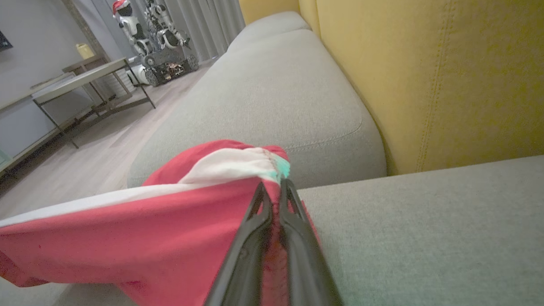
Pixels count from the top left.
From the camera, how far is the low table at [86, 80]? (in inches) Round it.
Close to 65 in.

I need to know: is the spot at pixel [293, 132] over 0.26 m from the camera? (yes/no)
Yes.

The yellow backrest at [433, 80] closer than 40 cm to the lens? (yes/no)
Yes.

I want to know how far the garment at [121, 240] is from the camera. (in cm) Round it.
About 14 cm.

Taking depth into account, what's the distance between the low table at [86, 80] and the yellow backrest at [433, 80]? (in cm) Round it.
They're about 217 cm apart.

